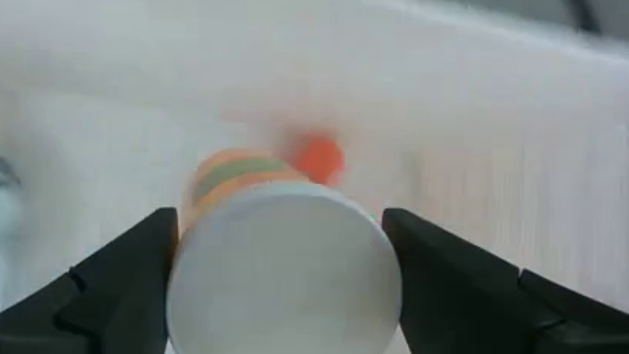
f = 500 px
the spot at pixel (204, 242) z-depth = 8.7 cm
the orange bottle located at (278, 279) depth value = 9.2 cm
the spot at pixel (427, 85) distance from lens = 27.6 cm
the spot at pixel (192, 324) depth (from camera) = 8.9 cm
